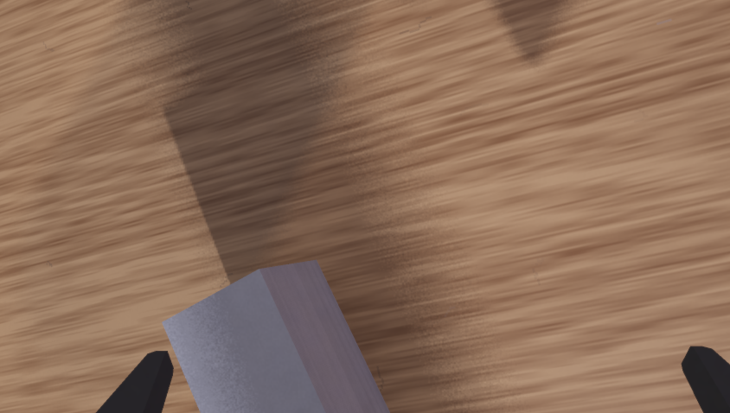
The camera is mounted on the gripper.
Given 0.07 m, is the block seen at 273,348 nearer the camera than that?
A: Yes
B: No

B

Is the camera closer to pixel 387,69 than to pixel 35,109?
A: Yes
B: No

A

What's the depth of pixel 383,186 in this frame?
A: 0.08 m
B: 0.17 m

B

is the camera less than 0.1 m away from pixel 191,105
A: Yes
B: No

B

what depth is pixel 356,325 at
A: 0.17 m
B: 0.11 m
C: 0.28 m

A

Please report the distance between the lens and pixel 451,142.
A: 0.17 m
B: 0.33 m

A

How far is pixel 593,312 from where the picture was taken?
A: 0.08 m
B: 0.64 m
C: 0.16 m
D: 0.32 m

C

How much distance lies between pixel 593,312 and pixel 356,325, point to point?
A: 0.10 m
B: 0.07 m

B

